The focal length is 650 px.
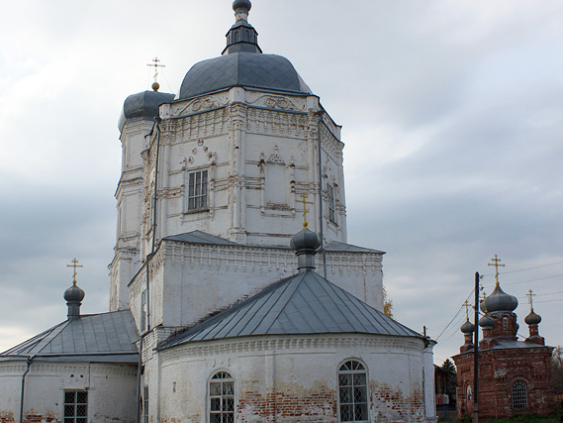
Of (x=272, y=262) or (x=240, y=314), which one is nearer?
(x=240, y=314)

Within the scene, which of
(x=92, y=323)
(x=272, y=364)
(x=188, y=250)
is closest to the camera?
(x=272, y=364)

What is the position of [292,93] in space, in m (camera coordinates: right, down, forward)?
(0.37, -4.06, 22.39)

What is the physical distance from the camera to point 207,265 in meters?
19.3

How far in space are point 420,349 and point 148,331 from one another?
8.07 metres

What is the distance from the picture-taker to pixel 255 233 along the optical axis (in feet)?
68.1

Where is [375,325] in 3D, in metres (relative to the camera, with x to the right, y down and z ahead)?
(2.31, 2.79, 15.93)

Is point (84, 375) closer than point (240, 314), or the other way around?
point (240, 314)

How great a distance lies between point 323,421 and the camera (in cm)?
1467

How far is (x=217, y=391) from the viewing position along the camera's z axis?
15.7 m

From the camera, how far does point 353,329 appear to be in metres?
15.3

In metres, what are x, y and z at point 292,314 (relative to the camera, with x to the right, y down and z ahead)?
(0.26, 2.52, 15.89)

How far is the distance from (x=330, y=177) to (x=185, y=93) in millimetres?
5942

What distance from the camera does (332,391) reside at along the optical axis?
1487 cm

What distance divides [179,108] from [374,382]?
469 inches

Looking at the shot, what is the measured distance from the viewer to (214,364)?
1583cm

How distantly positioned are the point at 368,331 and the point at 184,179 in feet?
30.1

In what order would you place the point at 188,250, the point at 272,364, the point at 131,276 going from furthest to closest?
the point at 131,276 > the point at 188,250 > the point at 272,364

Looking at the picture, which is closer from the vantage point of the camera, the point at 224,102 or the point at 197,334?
the point at 197,334

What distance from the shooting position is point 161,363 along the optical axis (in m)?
17.9

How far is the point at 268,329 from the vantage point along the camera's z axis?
1525 centimetres

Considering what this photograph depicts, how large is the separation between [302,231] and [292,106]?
539cm

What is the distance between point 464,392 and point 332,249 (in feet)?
67.9
